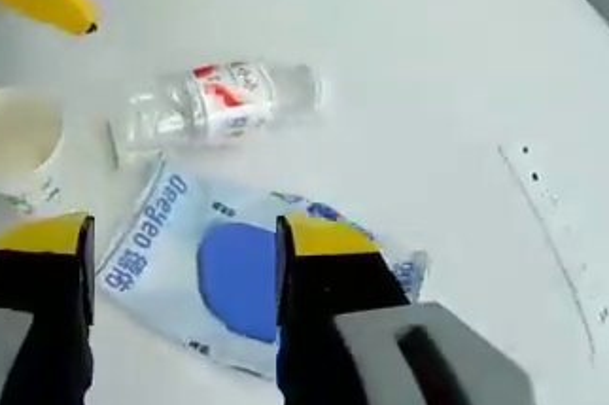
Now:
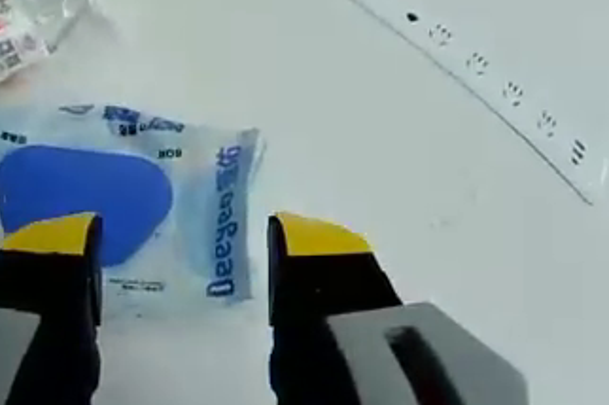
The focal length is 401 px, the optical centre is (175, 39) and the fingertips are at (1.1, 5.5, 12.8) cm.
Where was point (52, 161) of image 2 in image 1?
[254, 241]
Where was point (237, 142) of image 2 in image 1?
[410, 259]
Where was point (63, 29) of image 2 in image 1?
[285, 112]
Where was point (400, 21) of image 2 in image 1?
[526, 179]
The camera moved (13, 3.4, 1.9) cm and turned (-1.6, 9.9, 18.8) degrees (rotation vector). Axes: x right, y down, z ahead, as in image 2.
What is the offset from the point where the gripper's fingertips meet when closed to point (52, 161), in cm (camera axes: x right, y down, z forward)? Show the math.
Same point in image 1: (254, 241)
Lens distortion: too large to triangulate
Depth by eye ~ 22.8 cm
Right of the camera ~ -7.5 cm
Down from the camera ~ 7.5 cm
From the fingertips = (right, down, depth) - fingertips = (-7.5, 7.5, 22.8) - (1.1, 5.5, 12.8) = (-8.6, 2.0, 10.0) cm
Is that point where the fingertips would close? no
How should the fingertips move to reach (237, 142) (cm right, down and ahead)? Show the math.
Same point in image 1: (410, 259)
Lens distortion: too large to triangulate
Depth by eye ~ 22.3 cm
Right of the camera ~ 3.5 cm
Down from the camera ~ 5.9 cm
From the fingertips = (right, down, depth) - fingertips = (3.5, 5.9, 22.3) - (1.1, 5.5, 12.8) = (2.4, 0.4, 9.5) cm
Is that point where the fingertips would close? no
